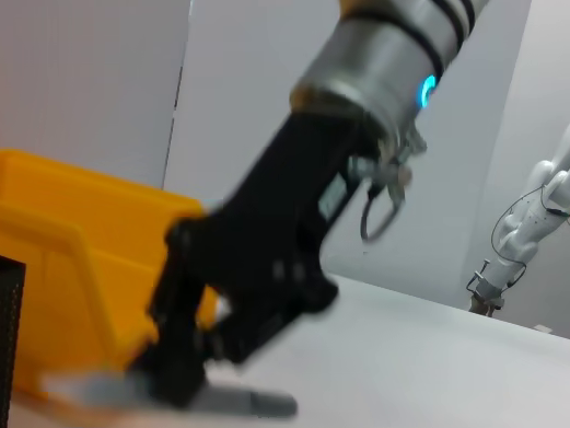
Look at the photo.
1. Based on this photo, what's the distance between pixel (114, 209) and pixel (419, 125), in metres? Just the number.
0.422
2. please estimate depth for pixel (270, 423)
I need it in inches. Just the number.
17.7
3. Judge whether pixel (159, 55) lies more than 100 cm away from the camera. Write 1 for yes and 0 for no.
0
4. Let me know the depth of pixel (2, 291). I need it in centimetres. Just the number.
32.2
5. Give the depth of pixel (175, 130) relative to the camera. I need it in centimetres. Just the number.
86.6
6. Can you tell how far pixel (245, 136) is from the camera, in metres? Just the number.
0.848
